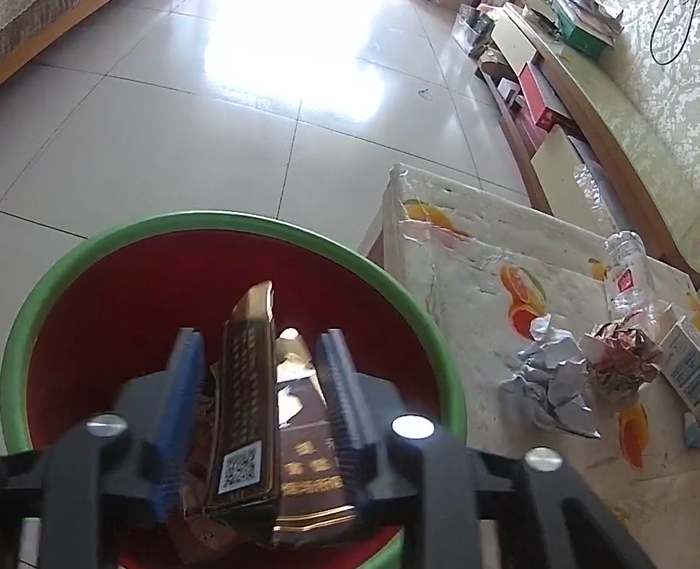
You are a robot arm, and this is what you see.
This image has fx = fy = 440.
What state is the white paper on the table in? Crumpled up
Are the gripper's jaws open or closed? Open
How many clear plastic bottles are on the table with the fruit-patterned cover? There is one clear plastic bottle on the table.
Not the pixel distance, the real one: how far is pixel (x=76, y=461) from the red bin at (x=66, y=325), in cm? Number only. 19.2
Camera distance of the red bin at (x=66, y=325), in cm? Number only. 21.4
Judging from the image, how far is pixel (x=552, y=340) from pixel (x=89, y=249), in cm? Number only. 30.4
